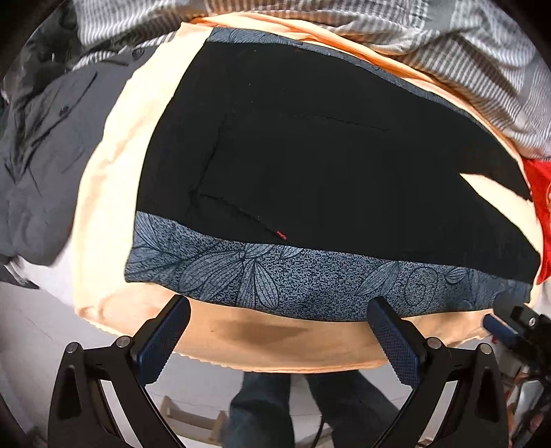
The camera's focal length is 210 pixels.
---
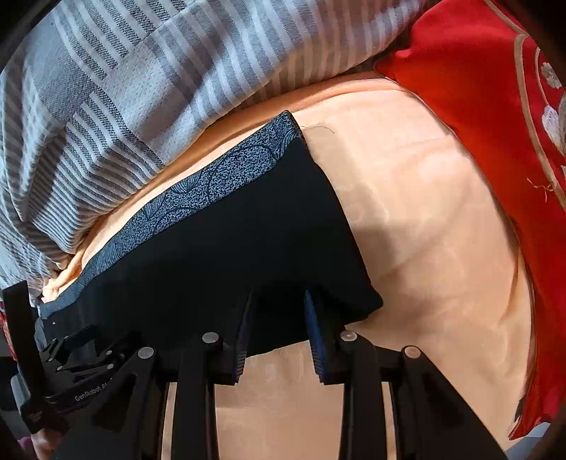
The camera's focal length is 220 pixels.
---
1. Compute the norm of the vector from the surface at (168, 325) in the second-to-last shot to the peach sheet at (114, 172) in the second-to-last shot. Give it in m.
About 0.186 m.
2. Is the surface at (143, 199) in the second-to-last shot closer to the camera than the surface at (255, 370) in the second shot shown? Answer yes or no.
No.
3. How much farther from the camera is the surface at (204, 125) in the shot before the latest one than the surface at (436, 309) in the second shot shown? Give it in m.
0.074 m.
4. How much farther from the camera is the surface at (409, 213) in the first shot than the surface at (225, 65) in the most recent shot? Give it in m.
0.058 m.
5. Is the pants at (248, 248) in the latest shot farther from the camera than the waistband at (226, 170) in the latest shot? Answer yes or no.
No.
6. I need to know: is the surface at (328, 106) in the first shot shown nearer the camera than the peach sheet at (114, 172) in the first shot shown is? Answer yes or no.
No.
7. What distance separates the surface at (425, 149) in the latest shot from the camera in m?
About 0.136 m.
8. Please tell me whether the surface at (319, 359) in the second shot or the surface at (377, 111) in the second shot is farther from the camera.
The surface at (377, 111) in the second shot.
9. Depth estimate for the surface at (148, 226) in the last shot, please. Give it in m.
About 0.200 m.
